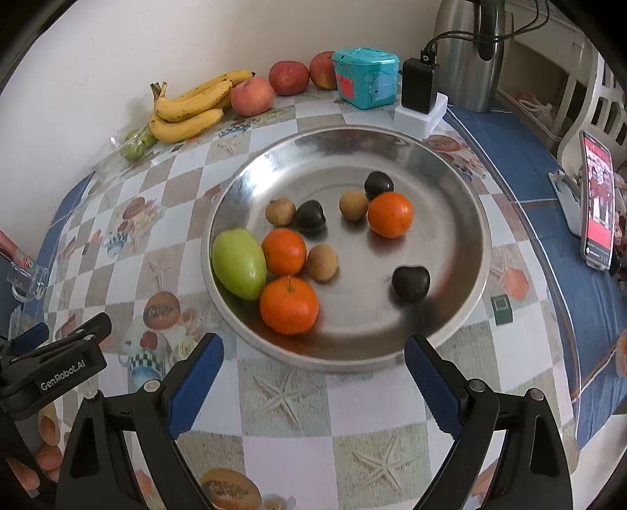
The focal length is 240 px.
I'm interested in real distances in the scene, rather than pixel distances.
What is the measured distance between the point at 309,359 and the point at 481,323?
13.3 centimetres

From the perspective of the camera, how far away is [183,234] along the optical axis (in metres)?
0.236

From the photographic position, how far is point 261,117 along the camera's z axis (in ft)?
1.046

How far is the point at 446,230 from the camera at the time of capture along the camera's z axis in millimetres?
187

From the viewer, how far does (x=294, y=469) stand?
126mm

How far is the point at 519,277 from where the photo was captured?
0.155m

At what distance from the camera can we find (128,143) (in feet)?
1.035

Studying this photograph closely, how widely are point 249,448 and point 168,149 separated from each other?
18.01 inches

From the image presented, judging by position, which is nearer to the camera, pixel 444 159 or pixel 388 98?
pixel 444 159

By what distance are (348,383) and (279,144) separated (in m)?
0.227

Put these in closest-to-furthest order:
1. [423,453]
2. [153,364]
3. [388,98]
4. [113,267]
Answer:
[423,453]
[153,364]
[113,267]
[388,98]

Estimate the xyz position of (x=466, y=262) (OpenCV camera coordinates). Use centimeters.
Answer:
(11.6, -0.6, 15.4)

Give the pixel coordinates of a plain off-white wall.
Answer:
(98, 59)

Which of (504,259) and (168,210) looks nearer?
(504,259)

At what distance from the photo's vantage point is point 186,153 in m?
0.310

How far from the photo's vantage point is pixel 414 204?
0.202 metres

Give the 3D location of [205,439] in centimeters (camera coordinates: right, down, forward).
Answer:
(-8.5, 13.5, 14.2)

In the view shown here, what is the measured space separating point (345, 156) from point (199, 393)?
245 millimetres
